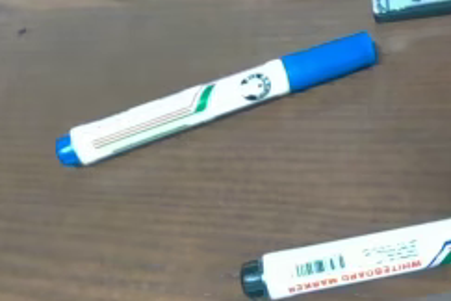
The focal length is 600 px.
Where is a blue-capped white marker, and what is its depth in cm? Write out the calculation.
Position in the image: (301, 71)
Edges: (57, 154), (373, 46)
Span in pixels = √((373 - 57)² + (154 - 46)²) = 334 px
Actual span ≈ 13.8 cm
Depth = focal length × actual span / span in pixels = 600 × 13.8 / 334 = 24.8 cm
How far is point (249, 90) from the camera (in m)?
0.25
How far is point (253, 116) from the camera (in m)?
0.26
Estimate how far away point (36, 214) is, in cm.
25.1
